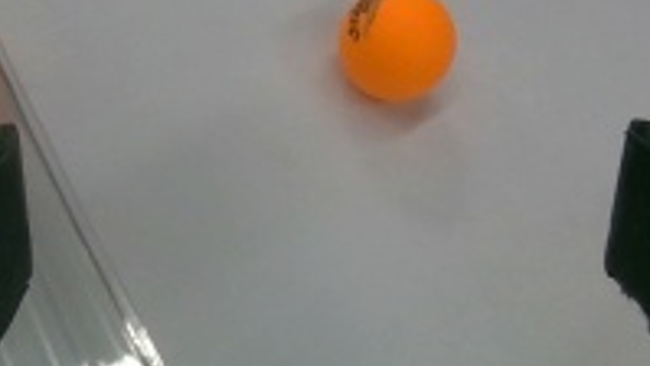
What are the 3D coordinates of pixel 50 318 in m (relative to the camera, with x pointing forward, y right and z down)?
(0.190, -0.075, 0.037)

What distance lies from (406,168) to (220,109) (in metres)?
0.07

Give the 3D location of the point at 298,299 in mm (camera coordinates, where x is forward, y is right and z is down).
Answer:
(215, -8, 34)

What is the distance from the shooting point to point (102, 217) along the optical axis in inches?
8.20

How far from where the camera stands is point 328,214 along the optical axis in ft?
0.76

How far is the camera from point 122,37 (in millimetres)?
240

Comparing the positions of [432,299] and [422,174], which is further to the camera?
[422,174]

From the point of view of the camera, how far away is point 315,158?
23.9cm

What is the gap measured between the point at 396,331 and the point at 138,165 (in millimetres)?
94

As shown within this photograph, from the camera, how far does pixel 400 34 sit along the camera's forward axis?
0.23 meters

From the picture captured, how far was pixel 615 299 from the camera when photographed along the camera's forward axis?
9.74 inches

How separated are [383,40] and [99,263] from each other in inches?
4.40

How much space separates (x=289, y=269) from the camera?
0.22 meters

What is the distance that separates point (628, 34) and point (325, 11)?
136mm

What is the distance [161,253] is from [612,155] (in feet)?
0.56

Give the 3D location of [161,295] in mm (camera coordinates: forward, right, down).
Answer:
(203, -47, 32)

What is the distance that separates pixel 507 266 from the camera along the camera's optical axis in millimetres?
242

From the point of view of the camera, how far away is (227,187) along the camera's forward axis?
22.5 cm

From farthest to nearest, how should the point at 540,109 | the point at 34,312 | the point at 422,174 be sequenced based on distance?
the point at 540,109 > the point at 422,174 > the point at 34,312

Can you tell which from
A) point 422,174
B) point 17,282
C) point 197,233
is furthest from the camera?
point 422,174

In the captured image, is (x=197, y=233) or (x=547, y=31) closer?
(x=197, y=233)

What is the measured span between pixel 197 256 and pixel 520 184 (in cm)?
11.8

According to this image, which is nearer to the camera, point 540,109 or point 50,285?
point 50,285
